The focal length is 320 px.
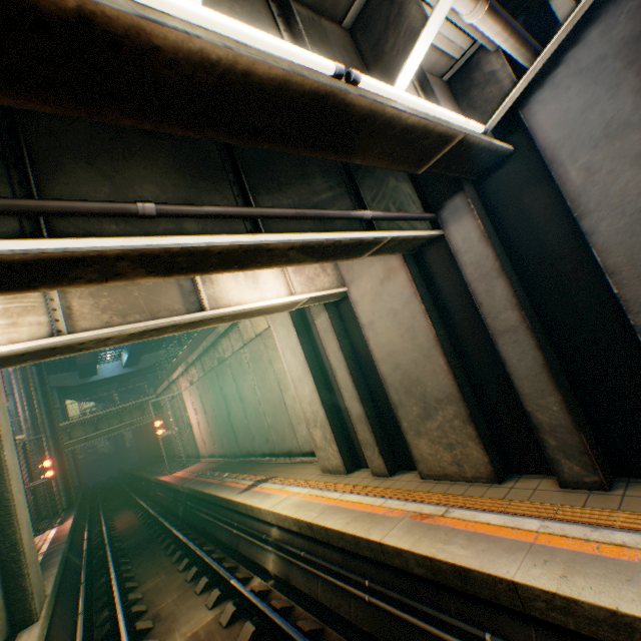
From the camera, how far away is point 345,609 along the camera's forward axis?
5410mm

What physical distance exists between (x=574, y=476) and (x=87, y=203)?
20.5ft

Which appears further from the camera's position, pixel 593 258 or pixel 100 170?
pixel 593 258

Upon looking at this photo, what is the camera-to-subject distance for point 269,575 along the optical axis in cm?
772

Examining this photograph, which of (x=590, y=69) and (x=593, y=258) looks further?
(x=593, y=258)

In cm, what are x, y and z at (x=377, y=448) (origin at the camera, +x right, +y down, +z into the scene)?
(128, 289, 724)

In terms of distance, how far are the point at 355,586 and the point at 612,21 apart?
819cm

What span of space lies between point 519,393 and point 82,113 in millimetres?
5633

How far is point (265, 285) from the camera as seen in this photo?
607 centimetres

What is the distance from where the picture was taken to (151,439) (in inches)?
1495

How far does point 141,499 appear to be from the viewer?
22.1 meters

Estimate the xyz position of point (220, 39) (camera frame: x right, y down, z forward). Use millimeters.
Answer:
(-575, -1620, 1849)

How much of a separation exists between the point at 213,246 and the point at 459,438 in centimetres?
511

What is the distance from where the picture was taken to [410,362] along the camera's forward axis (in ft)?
20.1

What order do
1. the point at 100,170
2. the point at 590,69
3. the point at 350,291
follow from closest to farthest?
the point at 100,170 < the point at 590,69 < the point at 350,291

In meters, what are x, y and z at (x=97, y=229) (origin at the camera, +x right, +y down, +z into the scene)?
(-1.81, -0.74, 2.60)

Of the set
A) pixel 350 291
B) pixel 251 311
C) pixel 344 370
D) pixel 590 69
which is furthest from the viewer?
pixel 344 370

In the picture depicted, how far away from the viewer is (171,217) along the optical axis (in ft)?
8.87

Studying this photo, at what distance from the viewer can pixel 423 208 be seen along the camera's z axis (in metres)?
5.71

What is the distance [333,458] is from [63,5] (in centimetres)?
897

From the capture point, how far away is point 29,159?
2.50 metres

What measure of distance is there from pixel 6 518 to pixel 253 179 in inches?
347

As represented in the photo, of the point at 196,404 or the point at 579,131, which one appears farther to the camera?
the point at 196,404
